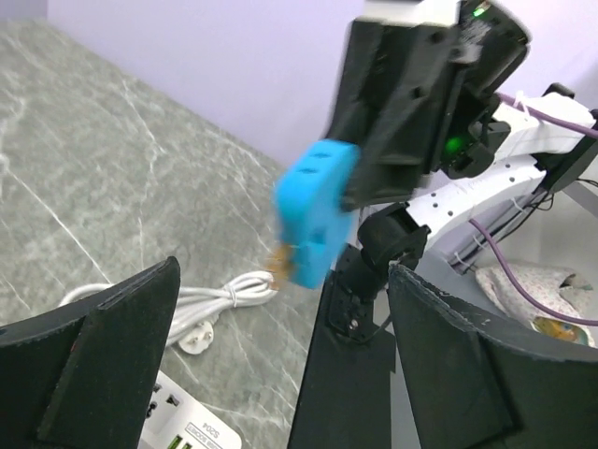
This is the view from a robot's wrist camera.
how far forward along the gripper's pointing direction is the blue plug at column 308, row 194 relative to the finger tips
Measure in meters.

Around 0.026 meters.

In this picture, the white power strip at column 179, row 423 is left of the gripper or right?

Left.

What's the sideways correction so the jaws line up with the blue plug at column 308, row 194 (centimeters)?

1.0 centimeters right.

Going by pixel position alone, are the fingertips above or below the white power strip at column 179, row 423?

Above.

